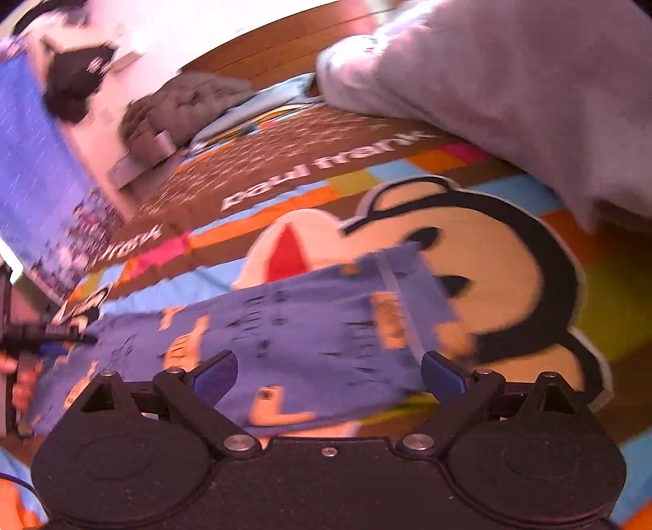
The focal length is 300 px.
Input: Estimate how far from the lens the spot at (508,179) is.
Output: 29.6 cm
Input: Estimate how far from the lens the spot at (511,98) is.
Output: 16.9 cm
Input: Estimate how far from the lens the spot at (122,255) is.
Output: 57.6 cm
